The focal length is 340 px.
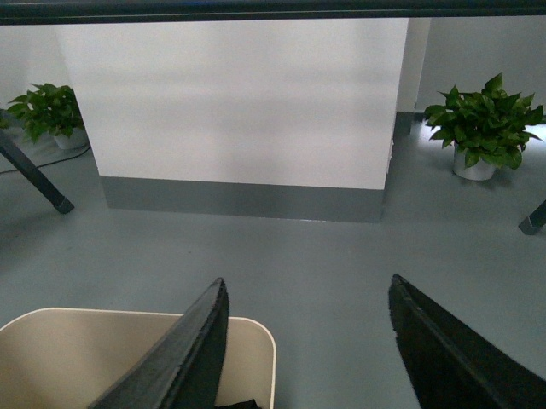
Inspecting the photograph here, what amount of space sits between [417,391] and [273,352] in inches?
12.88

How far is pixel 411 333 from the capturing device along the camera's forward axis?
84mm

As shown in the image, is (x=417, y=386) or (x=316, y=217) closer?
(x=417, y=386)

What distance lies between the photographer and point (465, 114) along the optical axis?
1.243 m

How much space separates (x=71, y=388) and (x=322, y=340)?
440mm

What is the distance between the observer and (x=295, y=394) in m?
0.588

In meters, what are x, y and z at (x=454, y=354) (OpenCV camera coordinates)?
(0.037, 0.030, 0.068)

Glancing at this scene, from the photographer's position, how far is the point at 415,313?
0.268ft

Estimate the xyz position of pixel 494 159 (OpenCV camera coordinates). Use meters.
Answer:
(0.788, -0.175, 1.200)

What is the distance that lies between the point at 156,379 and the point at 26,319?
0.475 meters

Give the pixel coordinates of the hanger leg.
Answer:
[37, 181]

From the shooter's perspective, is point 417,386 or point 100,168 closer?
point 417,386

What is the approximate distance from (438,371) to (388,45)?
0.841 metres

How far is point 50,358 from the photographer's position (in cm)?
46.5

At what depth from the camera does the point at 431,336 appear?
76 mm

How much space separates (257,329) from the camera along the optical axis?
43.1 centimetres

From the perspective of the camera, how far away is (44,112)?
1335 millimetres

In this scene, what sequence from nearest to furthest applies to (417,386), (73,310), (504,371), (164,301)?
1. (504,371)
2. (417,386)
3. (73,310)
4. (164,301)
